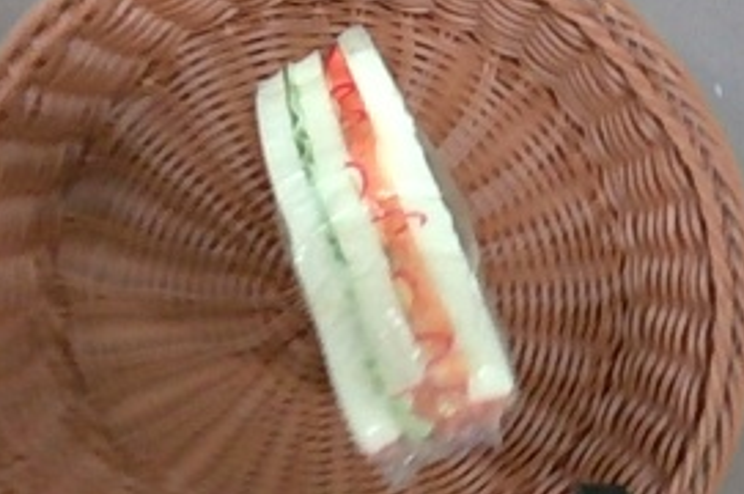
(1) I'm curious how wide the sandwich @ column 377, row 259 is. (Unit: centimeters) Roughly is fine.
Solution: 5 cm
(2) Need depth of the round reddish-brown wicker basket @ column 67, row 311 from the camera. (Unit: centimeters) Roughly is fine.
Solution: 41 cm
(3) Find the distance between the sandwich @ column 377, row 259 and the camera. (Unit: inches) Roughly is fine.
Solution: 12 in
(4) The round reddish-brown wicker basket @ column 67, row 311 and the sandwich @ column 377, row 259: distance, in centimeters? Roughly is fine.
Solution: 16 cm
